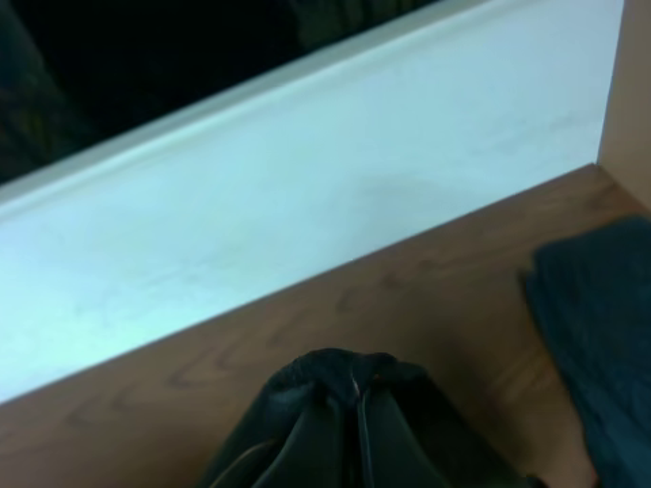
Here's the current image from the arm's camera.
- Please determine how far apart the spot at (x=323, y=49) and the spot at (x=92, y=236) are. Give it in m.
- approx 0.444 meters
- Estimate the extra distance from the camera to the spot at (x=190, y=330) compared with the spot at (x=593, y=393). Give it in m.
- 0.334 meters more distance.
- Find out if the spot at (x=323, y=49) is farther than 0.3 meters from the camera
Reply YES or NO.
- YES
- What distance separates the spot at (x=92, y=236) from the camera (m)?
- The depth is 0.686 meters.
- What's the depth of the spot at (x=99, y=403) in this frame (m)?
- It's roughly 0.827 meters from the lens.
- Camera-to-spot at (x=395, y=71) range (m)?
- Depth: 0.607 meters.
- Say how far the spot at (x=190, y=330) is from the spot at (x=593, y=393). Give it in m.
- About 0.688 meters.
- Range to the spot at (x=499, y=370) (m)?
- Close to 0.625 meters.
